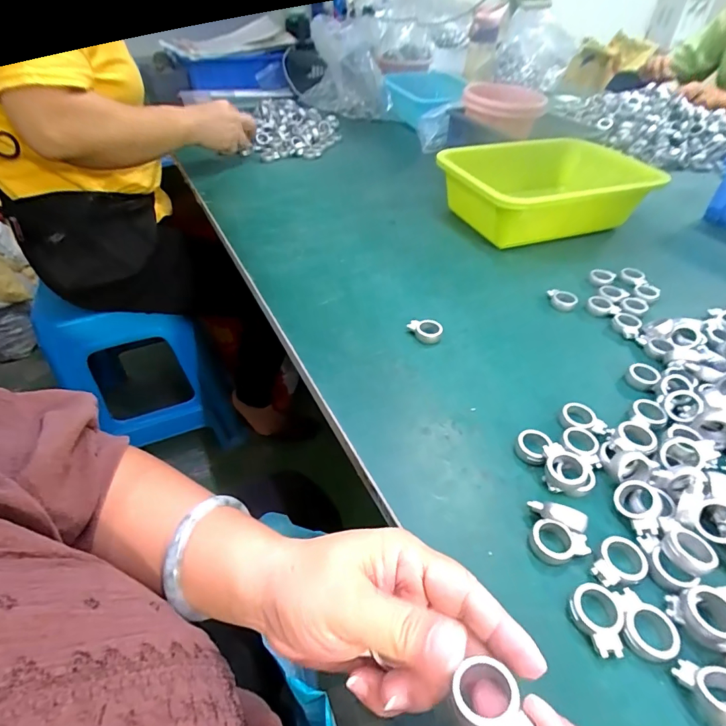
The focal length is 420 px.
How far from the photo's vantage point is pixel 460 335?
1.379 feet

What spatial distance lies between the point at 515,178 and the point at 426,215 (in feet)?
0.602

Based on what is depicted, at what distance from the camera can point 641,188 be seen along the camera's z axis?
53.6 cm

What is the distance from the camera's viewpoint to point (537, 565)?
0.256m

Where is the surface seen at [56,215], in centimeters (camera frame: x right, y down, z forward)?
(-45.4, -21.8, 61.6)

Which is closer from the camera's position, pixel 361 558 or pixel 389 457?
pixel 361 558

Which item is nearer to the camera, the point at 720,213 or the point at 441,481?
the point at 441,481

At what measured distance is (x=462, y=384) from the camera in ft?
1.203

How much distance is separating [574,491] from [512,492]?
4.0 cm

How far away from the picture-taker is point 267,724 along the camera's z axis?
0.267 meters

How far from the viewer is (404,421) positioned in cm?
33.3

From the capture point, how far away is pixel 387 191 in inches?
26.50

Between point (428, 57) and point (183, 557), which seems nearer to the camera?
point (183, 557)

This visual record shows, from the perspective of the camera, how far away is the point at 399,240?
1.807ft

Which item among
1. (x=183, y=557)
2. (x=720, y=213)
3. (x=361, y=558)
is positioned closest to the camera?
(x=361, y=558)

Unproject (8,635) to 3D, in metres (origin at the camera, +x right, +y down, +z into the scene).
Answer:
(-0.124, 0.095, 0.145)

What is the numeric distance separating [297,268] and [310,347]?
0.145 meters

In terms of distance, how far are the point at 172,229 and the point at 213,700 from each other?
2.570ft

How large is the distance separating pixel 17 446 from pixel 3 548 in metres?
0.091

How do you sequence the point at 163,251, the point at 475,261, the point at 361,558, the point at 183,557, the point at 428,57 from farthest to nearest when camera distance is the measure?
the point at 428,57 > the point at 163,251 > the point at 475,261 > the point at 183,557 > the point at 361,558

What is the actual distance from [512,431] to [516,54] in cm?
134.7

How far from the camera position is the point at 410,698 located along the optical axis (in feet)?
0.577

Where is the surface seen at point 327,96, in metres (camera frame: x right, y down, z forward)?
(-0.094, -0.709, 1.109)
